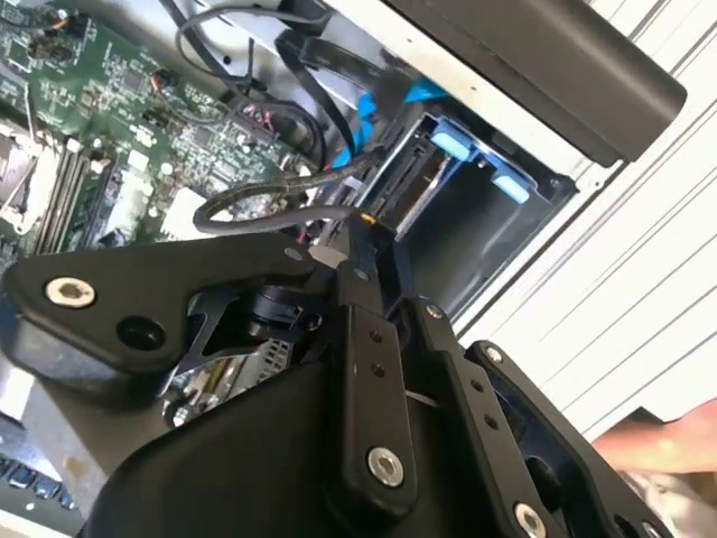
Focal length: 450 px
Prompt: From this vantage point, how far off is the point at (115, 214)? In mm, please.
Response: 366 millimeters.

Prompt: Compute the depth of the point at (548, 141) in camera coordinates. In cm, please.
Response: 16.5 centimeters.

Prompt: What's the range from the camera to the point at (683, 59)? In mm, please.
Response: 283 millimeters.

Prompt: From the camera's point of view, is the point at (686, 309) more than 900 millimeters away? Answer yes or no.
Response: No.

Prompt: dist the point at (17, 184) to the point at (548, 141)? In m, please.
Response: 0.402 meters.

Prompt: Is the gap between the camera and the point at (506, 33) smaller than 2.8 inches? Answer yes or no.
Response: No.

